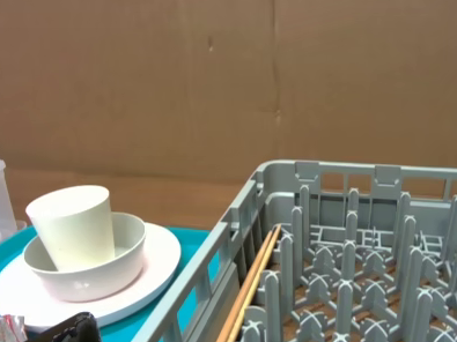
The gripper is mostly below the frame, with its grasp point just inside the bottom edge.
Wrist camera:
Prompt: The white bowl at (87, 284) is to the right of the end effector, true?
Response: No

Prompt: Is the tool tip left of the thin light-brown wooden stick at (266, 248)?
Response: No

Prompt: Tell me the distance from the viewpoint to the thin light-brown wooden stick at (266, 248). (Unit: m) Digits only.
Response: 0.43

Prompt: Advance the TCP 0.11 m along its approach direction: would it remain short of the white bowl at (87, 284)?
Response: Yes

